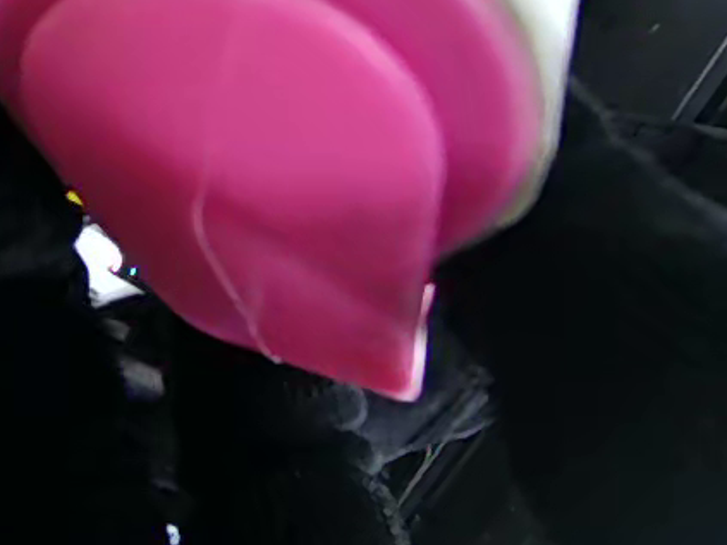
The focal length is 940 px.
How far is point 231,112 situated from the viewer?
0.245 feet

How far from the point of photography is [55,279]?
8.9 centimetres

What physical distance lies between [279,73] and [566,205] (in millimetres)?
25

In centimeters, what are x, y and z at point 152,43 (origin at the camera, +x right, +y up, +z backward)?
(-1.7, 1.8, -7.1)

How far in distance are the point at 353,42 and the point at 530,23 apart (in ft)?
0.043

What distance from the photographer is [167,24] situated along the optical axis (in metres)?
0.070

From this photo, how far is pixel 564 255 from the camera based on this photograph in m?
0.077

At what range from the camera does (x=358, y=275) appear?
0.286ft

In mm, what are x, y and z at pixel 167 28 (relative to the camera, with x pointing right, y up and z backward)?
(-15, 19, -70)

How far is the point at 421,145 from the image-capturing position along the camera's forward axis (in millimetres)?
76

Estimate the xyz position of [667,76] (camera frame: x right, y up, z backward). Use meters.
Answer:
(1.391, 0.941, -4.777)

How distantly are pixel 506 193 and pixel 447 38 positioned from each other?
0.014 meters

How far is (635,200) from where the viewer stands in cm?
7.8

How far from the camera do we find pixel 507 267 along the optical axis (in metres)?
0.080

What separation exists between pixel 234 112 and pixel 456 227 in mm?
21

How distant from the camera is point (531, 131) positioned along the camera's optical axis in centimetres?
7.7

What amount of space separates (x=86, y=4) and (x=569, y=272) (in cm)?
4.2
